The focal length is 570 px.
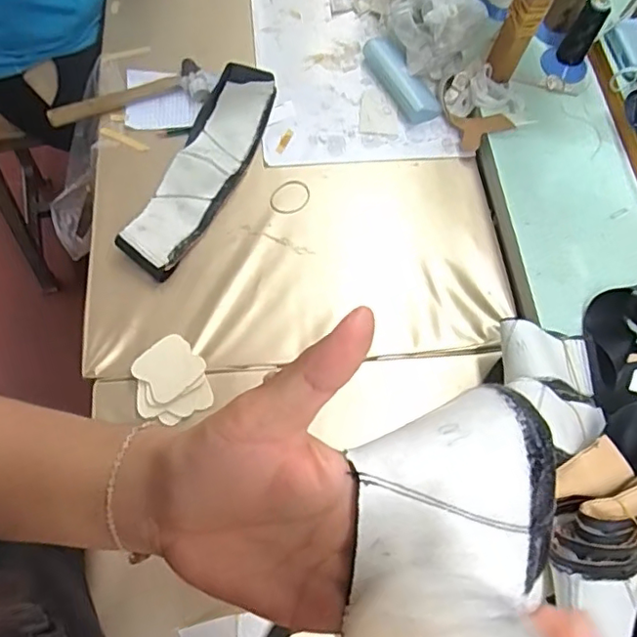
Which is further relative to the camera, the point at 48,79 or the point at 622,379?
the point at 48,79

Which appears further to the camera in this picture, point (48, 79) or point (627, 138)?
point (48, 79)

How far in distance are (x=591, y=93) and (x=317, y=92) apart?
1.318ft

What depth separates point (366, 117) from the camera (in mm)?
824

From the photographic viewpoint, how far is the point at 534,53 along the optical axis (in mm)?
849

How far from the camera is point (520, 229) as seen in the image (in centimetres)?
75.1

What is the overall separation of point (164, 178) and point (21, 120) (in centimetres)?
44.0

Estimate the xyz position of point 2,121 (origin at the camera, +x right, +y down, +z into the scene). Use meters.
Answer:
(-0.570, -0.355, 1.037)

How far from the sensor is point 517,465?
0.723ft

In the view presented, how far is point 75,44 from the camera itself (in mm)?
900

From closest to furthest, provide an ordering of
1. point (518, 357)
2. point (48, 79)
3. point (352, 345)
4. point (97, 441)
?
point (352, 345), point (97, 441), point (518, 357), point (48, 79)

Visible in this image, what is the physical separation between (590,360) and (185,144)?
1.893 feet

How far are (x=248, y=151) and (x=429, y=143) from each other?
0.842 feet

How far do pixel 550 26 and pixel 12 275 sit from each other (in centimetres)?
132.6

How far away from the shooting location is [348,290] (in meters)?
0.705

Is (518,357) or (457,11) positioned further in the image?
(457,11)

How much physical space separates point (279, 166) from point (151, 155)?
0.179 m

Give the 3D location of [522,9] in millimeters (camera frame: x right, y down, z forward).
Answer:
(256, -388, 710)

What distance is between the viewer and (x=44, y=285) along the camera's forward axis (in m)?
1.454

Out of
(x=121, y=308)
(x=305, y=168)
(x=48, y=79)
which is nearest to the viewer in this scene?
(x=121, y=308)

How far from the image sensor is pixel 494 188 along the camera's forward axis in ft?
2.564

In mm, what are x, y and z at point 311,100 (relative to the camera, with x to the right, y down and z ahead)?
(-11, -317, 827)

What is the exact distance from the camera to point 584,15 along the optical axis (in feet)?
2.549
